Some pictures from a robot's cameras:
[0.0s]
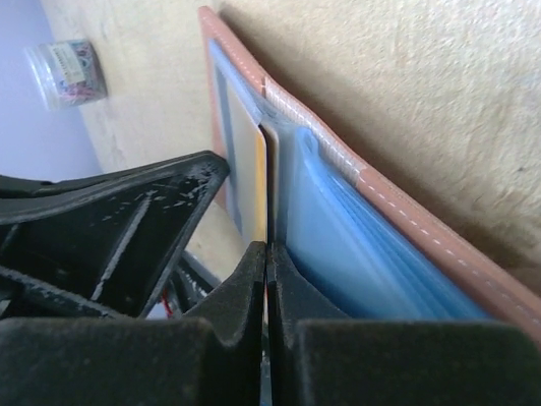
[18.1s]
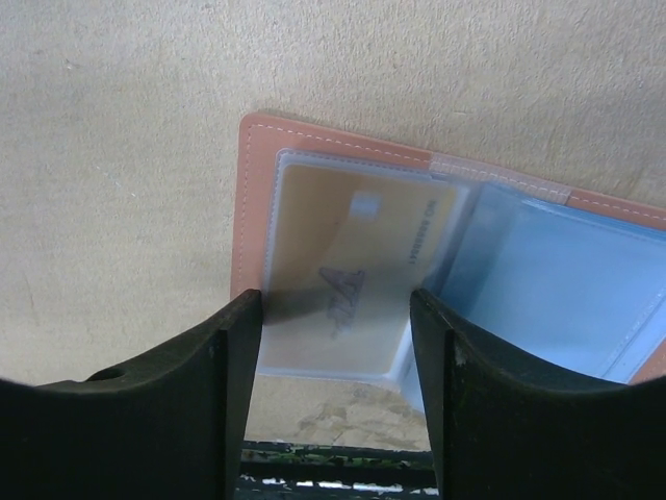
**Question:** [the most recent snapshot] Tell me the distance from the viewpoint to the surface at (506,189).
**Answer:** 125 mm.

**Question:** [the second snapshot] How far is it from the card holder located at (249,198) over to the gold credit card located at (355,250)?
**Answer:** 41 mm.

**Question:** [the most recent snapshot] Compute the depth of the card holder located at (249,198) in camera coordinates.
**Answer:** 142 mm.

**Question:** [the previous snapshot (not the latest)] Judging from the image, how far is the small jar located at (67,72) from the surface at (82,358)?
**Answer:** 389 mm.

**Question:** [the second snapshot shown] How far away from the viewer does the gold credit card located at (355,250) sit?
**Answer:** 144 mm.

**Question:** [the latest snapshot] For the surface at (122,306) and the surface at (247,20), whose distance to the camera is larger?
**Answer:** The surface at (122,306).

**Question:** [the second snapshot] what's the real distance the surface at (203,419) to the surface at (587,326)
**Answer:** 130 mm.

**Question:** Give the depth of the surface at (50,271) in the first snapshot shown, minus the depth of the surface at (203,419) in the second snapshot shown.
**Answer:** 77 mm.

